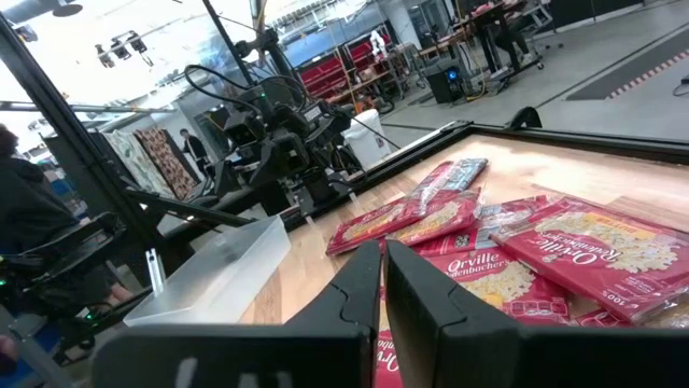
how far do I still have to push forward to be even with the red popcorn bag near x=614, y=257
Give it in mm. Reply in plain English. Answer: 158 mm in the pointing direction.
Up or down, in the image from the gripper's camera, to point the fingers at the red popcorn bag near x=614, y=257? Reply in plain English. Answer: Direction: down.
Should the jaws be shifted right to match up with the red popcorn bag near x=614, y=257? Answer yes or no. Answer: yes
